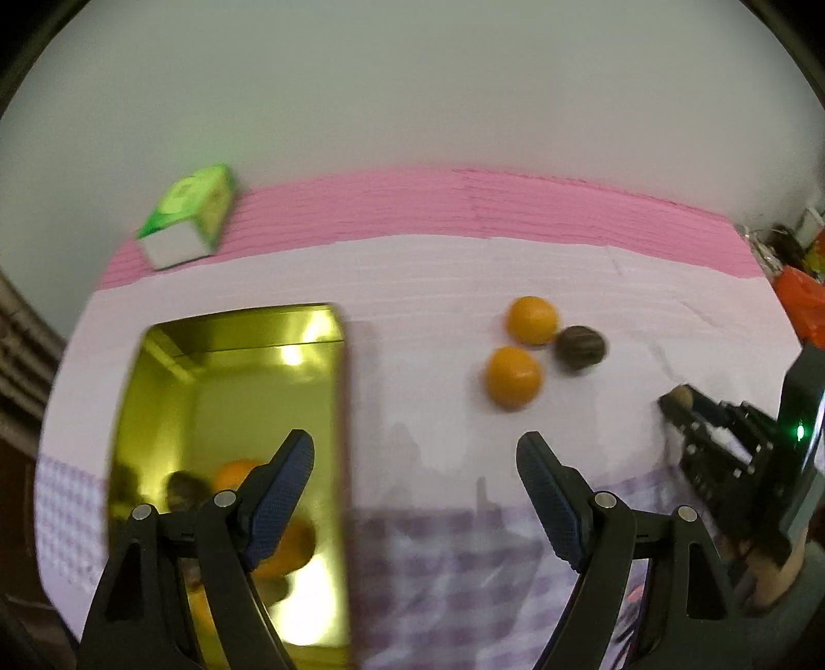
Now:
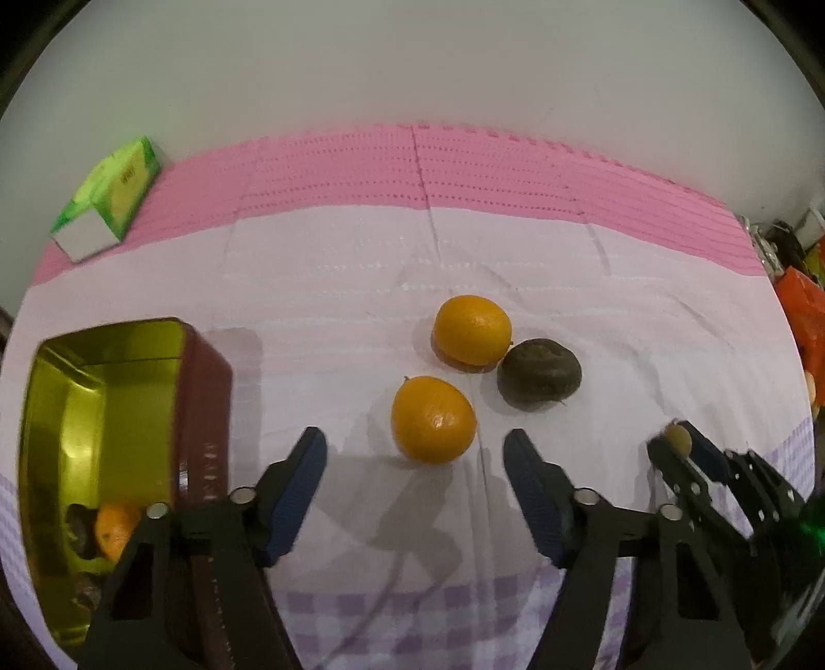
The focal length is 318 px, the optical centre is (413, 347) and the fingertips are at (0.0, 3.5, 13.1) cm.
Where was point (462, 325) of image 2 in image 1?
[526, 316]
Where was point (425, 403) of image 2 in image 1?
[511, 359]
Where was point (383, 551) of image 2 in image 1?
[483, 476]
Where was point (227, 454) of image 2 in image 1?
[355, 412]
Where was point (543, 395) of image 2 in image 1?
[584, 363]
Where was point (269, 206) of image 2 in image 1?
[361, 232]
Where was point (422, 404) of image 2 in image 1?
[510, 360]
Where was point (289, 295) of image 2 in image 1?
[392, 297]
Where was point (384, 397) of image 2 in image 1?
[475, 365]
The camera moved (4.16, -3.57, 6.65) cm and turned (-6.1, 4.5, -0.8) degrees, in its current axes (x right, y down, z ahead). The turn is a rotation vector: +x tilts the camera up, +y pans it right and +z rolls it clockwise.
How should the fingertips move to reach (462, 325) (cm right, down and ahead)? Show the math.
In image 1: (526, 316)
Lens distortion: too large to triangulate
Depth by eye ~ 15.2 cm
Right of the camera = (x - centre x) * depth / focal length = (462 - 413) * 15.2 / 318 = 2.3 cm
Down from the camera = (y - centre y) * depth / focal length = (325 - 347) * 15.2 / 318 = -1.1 cm
From the fingertips = (right, down, depth) - fingertips = (2.3, -1.1, 15.2) - (0.0, 3.5, 13.1) = (2.3, -4.6, 2.1) cm
Between the fingers? no
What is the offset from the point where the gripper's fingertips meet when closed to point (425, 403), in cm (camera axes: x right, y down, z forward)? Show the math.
In image 1: (511, 359)
Lens distortion: small
With the camera's turn undone = (511, 359) rotated by (6.1, -4.5, 0.8) degrees = (484, 326)
Disparity in y = 326 - 403 = -77 px
Pixels from centre = 326 - 347 = -21 px
Depth = (focal length * move down - pixels from centre * move ahead) / disparity = (318 * (-3.57) - (-21) * 6.65) / (-77) = (-1135.26 - (-139.65)) / (-77) = -995.61 / (-77) = 12.9 cm
Right of the camera = (x - centre x) * depth / focal length = (425 - 413) * 12.9 / 318 = 0.5 cm
Down from the camera = (y - centre y) * depth / focal length = (403 - 347) * 12.9 / 318 = 2.3 cm
From the fingertips = (right, down, depth) - fingertips = (0.5, 2.3, 12.9) - (0.0, 3.5, 13.1) = (0.5, -1.2, -0.2) cm
Between the fingers? maybe
